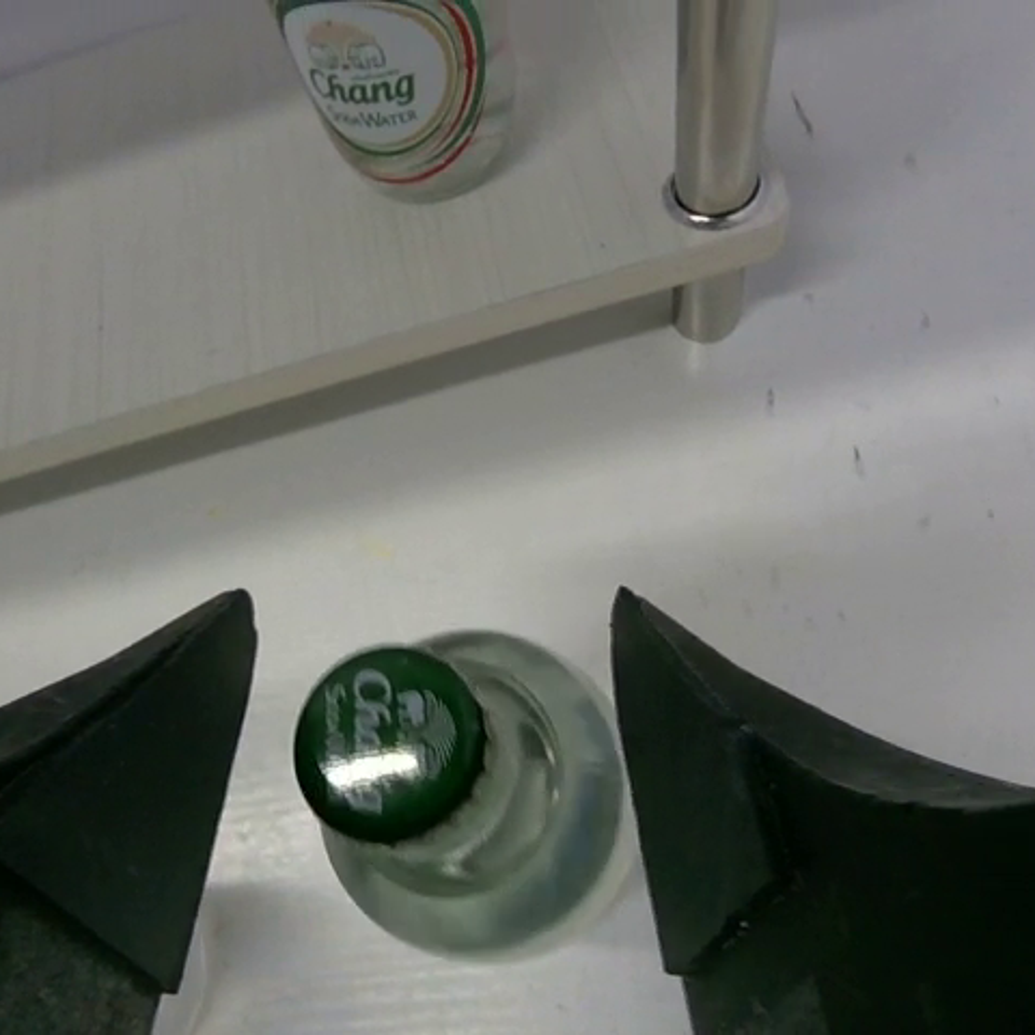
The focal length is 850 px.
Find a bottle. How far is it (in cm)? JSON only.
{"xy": [406, 76], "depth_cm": 23.7}
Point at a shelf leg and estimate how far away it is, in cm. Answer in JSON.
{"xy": [727, 37], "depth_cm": 20.7}
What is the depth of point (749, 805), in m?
0.07
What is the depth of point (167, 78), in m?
0.35
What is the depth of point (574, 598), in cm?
28.9
